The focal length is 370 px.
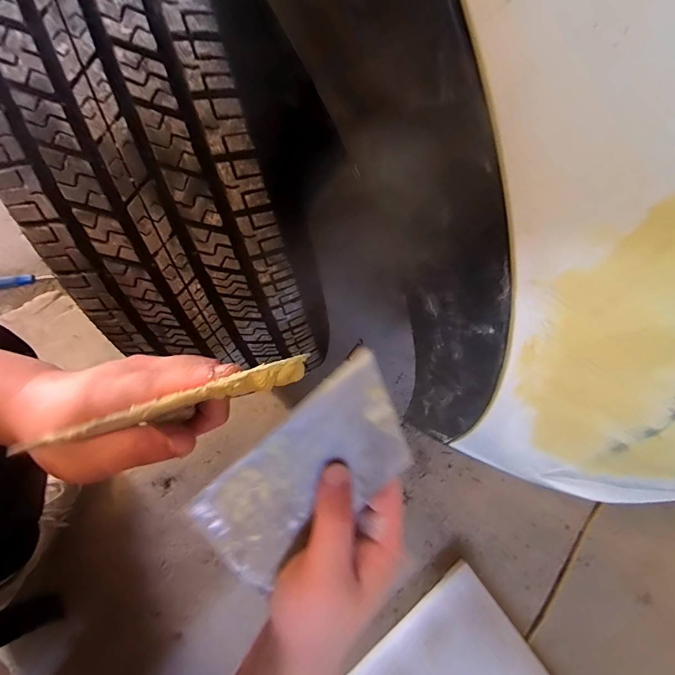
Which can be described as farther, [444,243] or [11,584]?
[11,584]

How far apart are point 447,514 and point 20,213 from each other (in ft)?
2.381

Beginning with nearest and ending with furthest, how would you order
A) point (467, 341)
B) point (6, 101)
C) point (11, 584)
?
point (467, 341) → point (6, 101) → point (11, 584)

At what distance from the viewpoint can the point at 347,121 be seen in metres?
0.140

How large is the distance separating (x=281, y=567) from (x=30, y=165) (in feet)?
1.001

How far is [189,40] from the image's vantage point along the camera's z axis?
233mm

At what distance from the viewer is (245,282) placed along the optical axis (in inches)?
12.20

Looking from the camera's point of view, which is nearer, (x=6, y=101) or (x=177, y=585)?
(x=6, y=101)

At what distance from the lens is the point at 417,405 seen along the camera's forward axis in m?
0.347

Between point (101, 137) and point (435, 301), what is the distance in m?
0.239

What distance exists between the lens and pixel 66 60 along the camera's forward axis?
223 millimetres

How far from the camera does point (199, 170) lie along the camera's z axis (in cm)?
25.7

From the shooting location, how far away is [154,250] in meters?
0.276

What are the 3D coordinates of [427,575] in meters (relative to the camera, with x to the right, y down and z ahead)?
(0.156, 0.412, 0.633)

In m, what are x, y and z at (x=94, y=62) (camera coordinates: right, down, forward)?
(-0.150, -0.170, 0.226)

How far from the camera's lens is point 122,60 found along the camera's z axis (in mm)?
227

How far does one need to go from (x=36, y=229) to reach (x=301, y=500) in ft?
0.865

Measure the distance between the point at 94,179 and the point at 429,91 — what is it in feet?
0.777

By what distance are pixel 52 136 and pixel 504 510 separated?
2.571ft

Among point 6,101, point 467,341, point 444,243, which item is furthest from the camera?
point 6,101

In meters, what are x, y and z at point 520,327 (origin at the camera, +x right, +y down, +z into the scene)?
(0.084, -0.005, 0.168)

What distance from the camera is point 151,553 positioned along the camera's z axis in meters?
0.641

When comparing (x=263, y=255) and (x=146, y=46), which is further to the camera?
(x=263, y=255)
